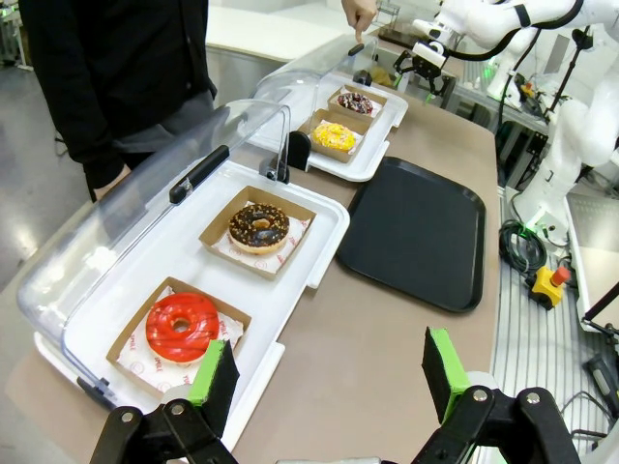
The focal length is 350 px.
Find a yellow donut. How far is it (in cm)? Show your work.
Position in the image: (332, 135)
Edges: (313, 130), (354, 141)
Span in the image = √((354 - 313)² + (141 - 130)²) = 42 px
Actual span ≈ 9.1 cm
Distance = focal length × actual span / span in the image = 350 × 9.1 / 42 = 75.8 cm
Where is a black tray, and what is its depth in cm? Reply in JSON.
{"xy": [413, 239], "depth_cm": 61.0}
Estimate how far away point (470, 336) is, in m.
0.490
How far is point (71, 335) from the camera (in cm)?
39.0
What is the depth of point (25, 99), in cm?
231.2
